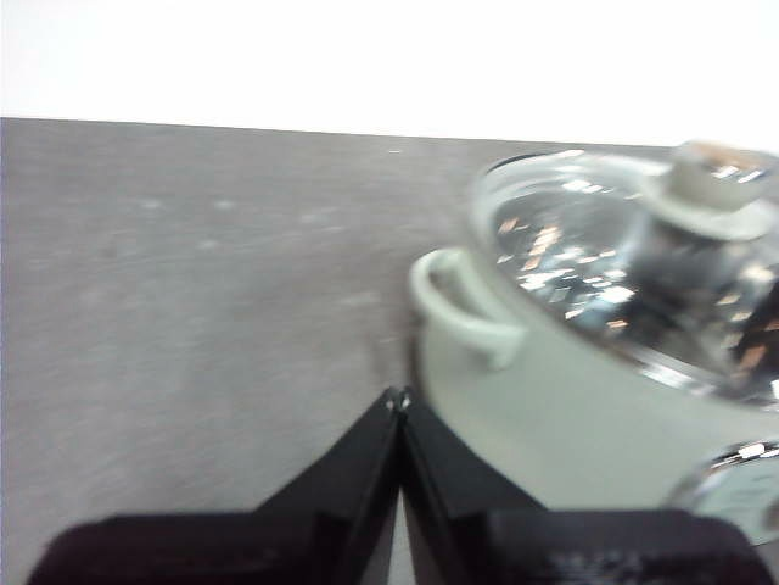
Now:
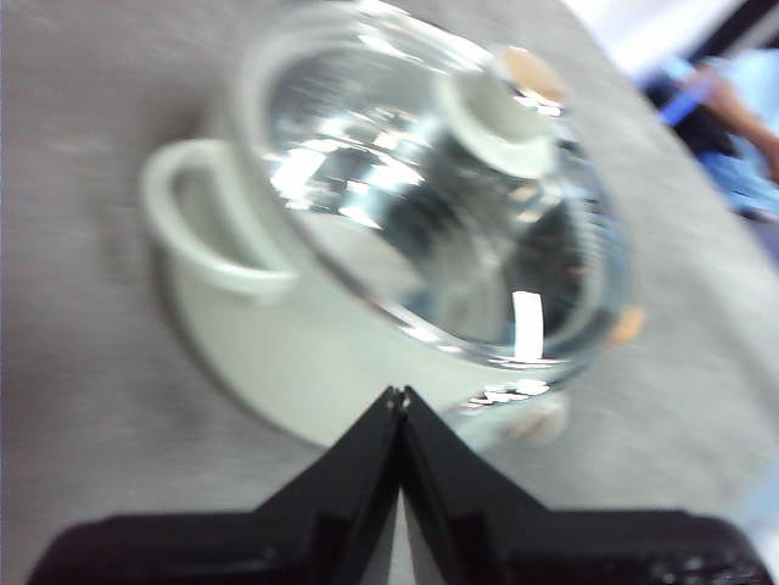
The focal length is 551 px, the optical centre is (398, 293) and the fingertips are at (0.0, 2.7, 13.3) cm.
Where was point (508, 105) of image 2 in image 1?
[708, 182]
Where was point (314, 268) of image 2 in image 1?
[542, 321]
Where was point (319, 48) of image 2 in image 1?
[530, 193]
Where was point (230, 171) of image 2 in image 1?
[470, 265]
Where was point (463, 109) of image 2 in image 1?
[666, 196]
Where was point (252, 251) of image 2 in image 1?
[488, 316]
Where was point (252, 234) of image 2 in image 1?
[487, 304]
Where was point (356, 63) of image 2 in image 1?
[561, 202]
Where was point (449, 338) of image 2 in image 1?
[698, 372]
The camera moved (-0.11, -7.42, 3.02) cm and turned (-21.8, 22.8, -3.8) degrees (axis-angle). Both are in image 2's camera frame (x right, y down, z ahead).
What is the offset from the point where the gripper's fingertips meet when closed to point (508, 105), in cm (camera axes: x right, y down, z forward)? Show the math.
Match in image 1: (708, 182)
Lens distortion: small
With the camera's turn undone = (708, 182) rotated by (21.8, -22.8, 3.8) degrees = (497, -19)
Disparity in y = -19 − 105 = -124 px
Pixels from centre = -19 − 293 = -312 px
Depth = (focal length × move down − pixels from centre × move ahead) / disparity = (551 × (-7.42) − (-312) × 3.02) / (-124) = (-4088.42 − (-942.24)) / (-124) = -3146.18 / (-124) = 25.4 cm
Right of the camera = (x − centre x) × depth / focal length = (508 − 398) × 25.4 / 551 = 5.1 cm
Down from the camera = (y − centre y) × depth / focal length = (105 − 293) × 25.4 / 551 = -8.7 cm
Offset = (right, down, depth) − fingertips = (5.1, -8.7, 25.4) − (0.0, 2.7, 13.3) = (5.1, -11.4, 12.1) cm
Between the fingers? no
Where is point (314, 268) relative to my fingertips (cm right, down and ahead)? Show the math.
Match in image 1: (542, 321)
Lens distortion: small
With the camera's turn undone = (542, 321) rotated by (21.8, -22.8, 3.8) degrees = (323, 106)
Disparity in y = 106 − 268 = -162 px
Pixels from centre = 106 − 293 = -187 px
Depth = (focal length × move down − pixels from centre × move ahead) / disparity = (551 × (-7.42) − (-187) × 3.02) / (-162) = (-4088.42 − (-564.74)) / (-162) = -3523.68 / (-162) = 21.8 cm
Right of the camera = (x − centre x) × depth / focal length = (314 − 398) × 21.8 / 551 = -3.3 cm
Down from the camera = (y − centre y) × depth / focal length = (268 − 293) × 21.8 / 551 = -1.0 cm
Offset = (right, down, depth) − fingertips = (-3.3, -1.0, 21.8) − (0.0, 2.7, 13.3) = (-3.3, -3.7, 8.5) cm
Between the fingers? no
